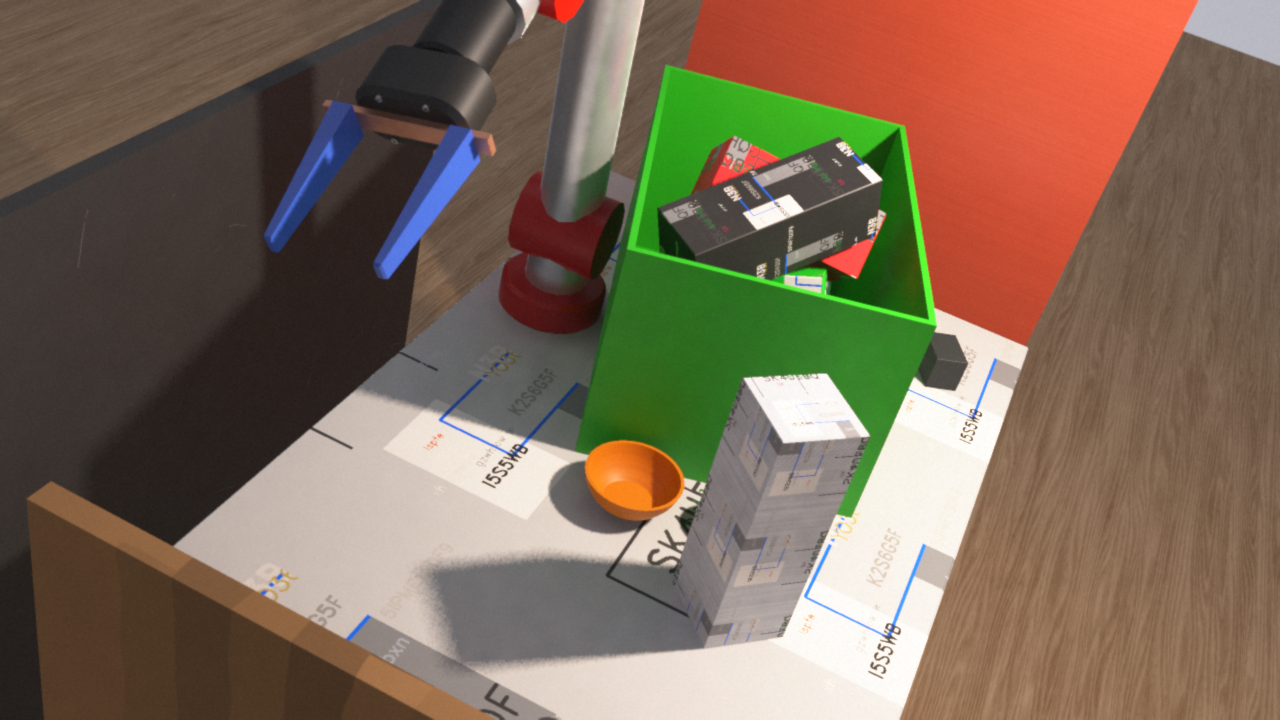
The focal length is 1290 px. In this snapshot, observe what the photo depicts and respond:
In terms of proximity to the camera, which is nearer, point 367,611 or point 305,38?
point 367,611

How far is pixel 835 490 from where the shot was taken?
0.94 meters

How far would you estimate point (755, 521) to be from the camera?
929 mm

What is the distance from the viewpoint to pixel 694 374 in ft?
3.60

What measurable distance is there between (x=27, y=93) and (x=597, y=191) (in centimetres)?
213.6

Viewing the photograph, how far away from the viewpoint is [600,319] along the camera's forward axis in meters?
1.34

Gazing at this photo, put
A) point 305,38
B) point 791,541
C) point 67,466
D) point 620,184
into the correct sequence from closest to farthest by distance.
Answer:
point 791,541, point 67,466, point 620,184, point 305,38

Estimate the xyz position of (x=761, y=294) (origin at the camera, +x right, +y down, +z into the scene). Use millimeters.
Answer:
(99, -53, 1046)

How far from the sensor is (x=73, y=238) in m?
1.11

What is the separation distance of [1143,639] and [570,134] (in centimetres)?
159.1

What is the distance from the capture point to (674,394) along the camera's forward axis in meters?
1.11

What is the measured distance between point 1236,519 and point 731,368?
1906 mm

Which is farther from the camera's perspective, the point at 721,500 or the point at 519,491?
the point at 519,491

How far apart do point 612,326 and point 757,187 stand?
17.9 centimetres

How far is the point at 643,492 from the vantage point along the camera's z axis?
1133 mm

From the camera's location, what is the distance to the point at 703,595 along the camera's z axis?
3.301ft

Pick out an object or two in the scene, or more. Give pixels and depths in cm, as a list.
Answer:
- box (777,214): 109.4 cm

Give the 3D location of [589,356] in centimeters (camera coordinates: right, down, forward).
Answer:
(-5.0, -0.3, 128.1)
